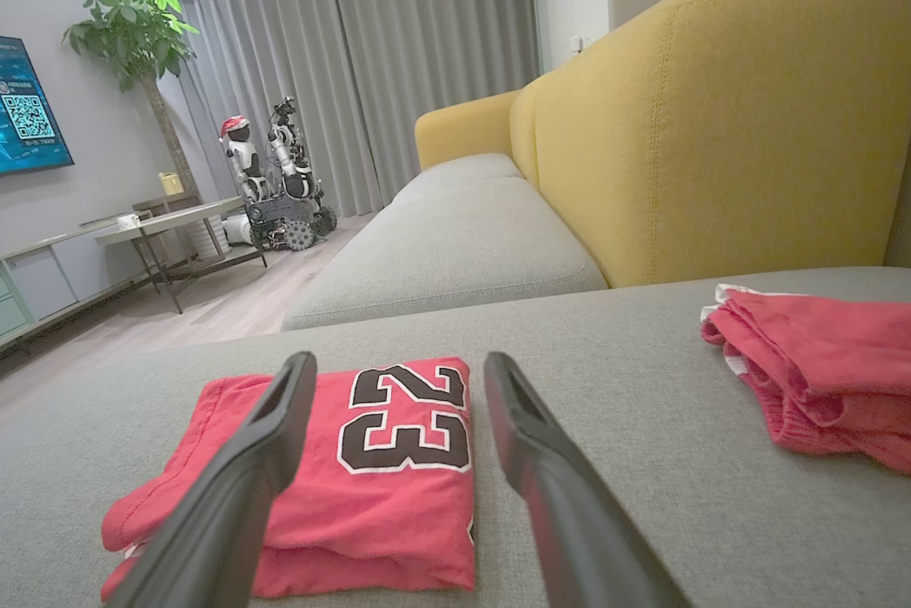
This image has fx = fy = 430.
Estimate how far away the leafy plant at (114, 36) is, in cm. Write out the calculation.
Actual size ≈ 72.1 cm
Edge pixels: (63, 36), (182, 36)
Apparent size = 182 − 63 = 119 px
Distance from the camera = focal length × actual size / apparent size = 430 × 72.1 / 119 = 260.5 cm
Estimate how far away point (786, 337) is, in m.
0.227
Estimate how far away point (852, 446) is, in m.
0.204
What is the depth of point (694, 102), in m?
0.480
